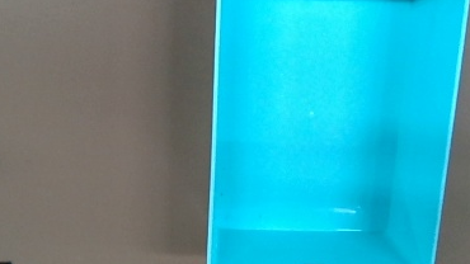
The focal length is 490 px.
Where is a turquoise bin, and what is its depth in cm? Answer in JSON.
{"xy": [337, 65], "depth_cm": 57.2}
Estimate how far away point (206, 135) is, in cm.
58.6
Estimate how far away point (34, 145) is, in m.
0.587
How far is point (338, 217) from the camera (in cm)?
60.4
